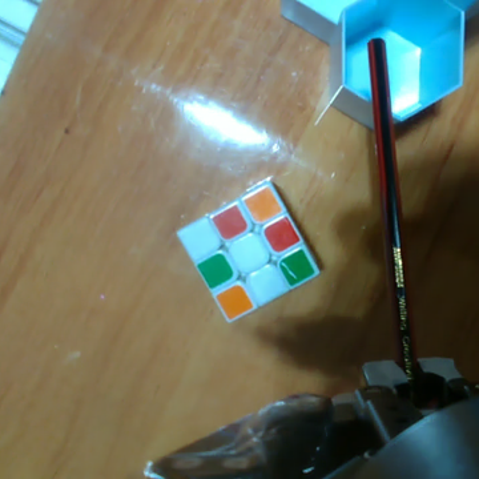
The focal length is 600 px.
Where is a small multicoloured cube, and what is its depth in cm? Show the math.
Pixel: (245, 245)
Opposite edges: (203, 278), (295, 226)
Size in the image = √((295 - 203)² + (278 - 226)²) = 106 px
Actual size ≈ 5.4 cm
Distance from the camera = focal length · actual size / size in the image = 600 · 5.4 / 106 = 30.6 cm
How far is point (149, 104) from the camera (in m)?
0.351
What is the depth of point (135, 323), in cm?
36.5
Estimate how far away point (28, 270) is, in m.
0.359
